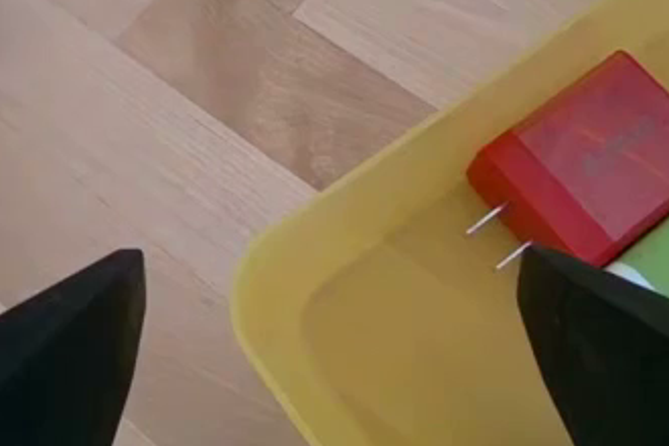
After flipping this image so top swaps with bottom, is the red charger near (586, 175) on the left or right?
Right

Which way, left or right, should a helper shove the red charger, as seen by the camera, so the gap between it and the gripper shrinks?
Left

